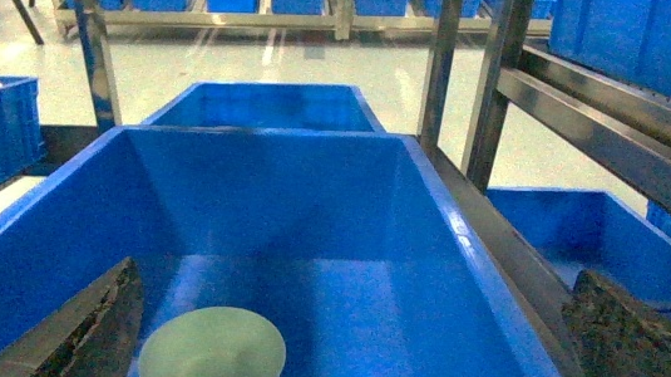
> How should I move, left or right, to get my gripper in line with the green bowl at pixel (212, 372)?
left
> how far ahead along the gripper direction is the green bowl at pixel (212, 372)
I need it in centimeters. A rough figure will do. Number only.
22
